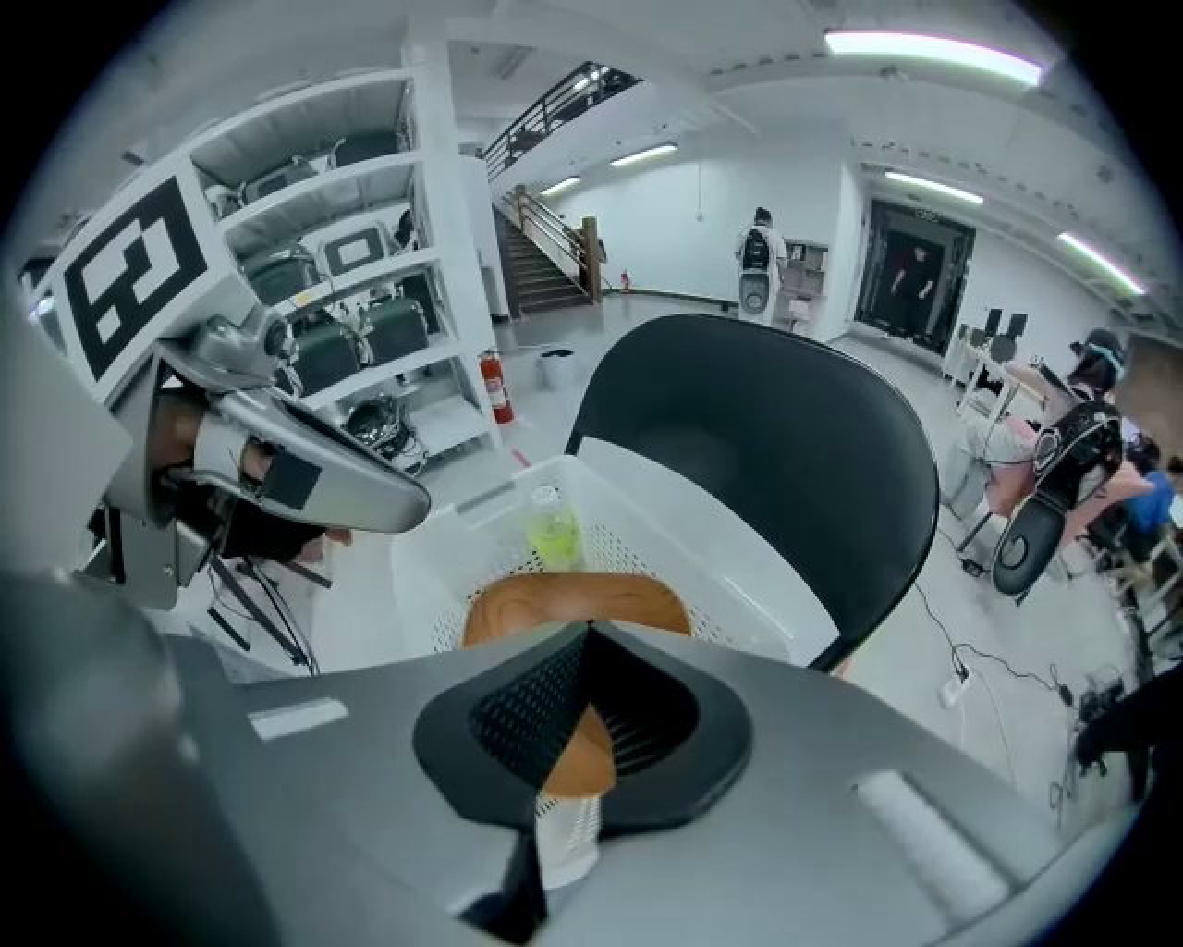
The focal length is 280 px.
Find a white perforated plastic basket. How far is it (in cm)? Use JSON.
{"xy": [466, 548], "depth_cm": 34.7}
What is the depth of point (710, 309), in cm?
335.7
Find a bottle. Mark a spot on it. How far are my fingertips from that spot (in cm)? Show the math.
Where the fingertips would meet: at (574, 612), depth ≈ 10.7 cm
Bottle: at (551, 531), depth ≈ 31.1 cm
Ahead = object depth - fingertip depth = 31.1 - 10.7 = 20.4 cm
Right of the fingertips ≈ -3.8 cm
Down from the fingertips ≈ 0.4 cm
Distance = sqrt(ahead^2 + right^2 + down^2) = sqrt(20.4^2 + (-3.8)^2 + 0.4^2) = 20.8 cm
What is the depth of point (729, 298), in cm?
328.2
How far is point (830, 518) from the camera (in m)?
0.191
